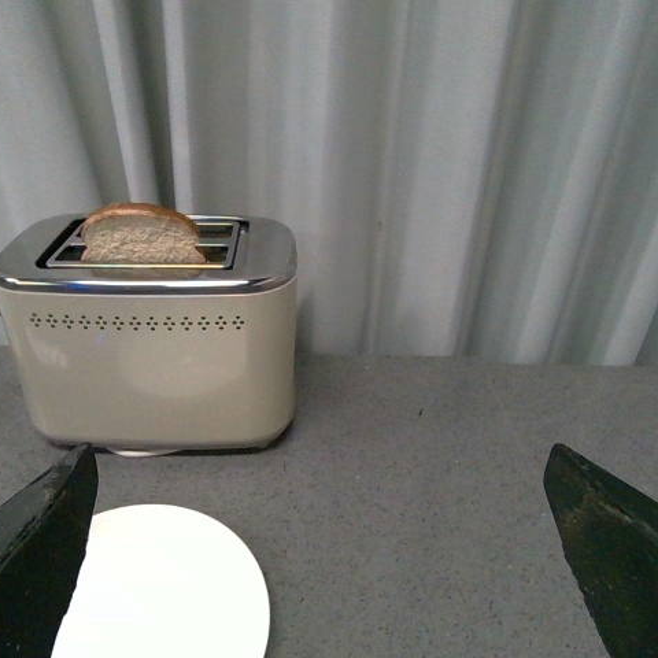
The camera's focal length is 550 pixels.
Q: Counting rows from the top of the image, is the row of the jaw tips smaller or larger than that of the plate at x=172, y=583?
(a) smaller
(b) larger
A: (a)
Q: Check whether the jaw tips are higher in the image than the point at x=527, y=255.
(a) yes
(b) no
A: (b)
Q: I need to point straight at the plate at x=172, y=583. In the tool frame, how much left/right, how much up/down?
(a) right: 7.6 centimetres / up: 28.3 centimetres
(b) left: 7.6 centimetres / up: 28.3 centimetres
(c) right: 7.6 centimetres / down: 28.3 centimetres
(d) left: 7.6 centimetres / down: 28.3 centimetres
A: (d)
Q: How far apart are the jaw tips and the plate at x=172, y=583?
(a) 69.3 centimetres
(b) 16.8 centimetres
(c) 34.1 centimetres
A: (c)
